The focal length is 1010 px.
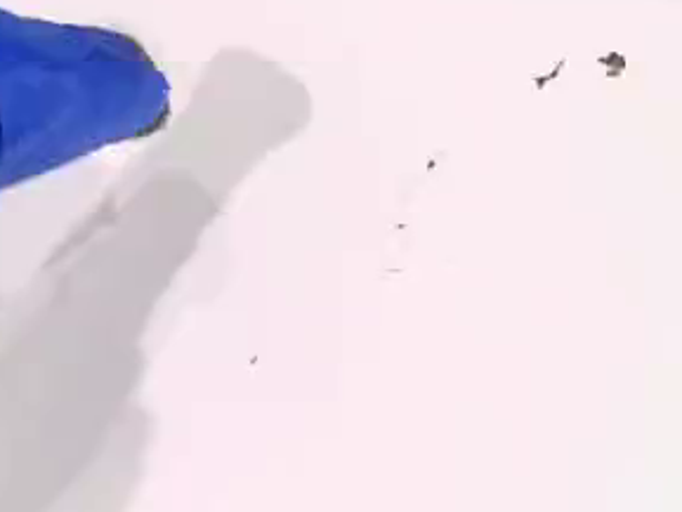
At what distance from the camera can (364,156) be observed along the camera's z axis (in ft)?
0.472

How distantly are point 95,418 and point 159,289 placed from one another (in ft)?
0.066

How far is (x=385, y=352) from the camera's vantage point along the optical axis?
5.09 inches

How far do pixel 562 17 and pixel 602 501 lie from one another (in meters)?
0.073

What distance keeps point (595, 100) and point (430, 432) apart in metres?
0.054

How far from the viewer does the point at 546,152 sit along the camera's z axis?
5.44 inches

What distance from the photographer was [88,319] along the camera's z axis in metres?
0.140

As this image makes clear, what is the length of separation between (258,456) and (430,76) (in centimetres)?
6.3

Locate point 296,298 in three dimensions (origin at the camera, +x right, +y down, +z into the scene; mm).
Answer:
(-6, 6, 135)

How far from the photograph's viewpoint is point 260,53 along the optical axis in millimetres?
157

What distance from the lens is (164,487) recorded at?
0.127 meters

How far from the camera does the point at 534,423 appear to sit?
4.82 inches

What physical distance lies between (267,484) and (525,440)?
3.0 centimetres

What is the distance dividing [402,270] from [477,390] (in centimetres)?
1.9

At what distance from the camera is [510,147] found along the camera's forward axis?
140 mm

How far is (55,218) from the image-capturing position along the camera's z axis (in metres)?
0.149

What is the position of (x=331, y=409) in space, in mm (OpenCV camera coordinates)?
(-1, 20, 127)

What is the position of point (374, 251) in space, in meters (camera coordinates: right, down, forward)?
(0.004, -0.001, 0.136)
